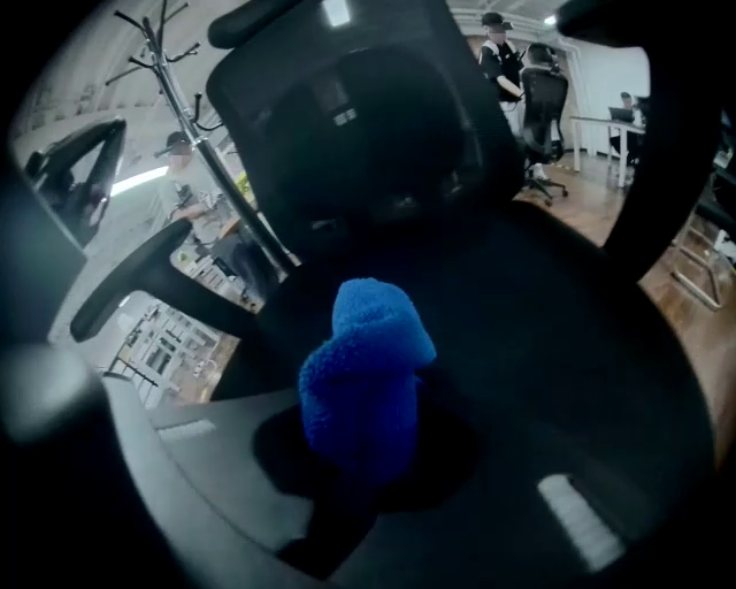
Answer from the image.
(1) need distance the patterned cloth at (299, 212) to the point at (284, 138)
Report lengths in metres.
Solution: I'd need a view that shows the patterned cloth, and this one doesn't.
